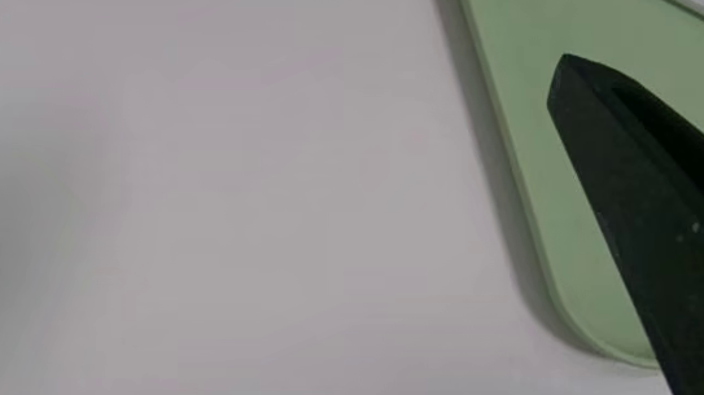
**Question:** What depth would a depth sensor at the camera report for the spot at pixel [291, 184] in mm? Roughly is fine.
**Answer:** 319 mm

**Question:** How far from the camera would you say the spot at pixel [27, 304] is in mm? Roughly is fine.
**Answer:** 294 mm

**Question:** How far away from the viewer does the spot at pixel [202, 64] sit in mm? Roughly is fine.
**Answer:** 323 mm

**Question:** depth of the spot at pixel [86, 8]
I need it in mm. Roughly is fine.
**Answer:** 319 mm

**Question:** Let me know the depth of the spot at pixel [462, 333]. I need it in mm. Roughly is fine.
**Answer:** 320 mm

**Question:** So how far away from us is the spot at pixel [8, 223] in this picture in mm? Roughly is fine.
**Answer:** 298 mm

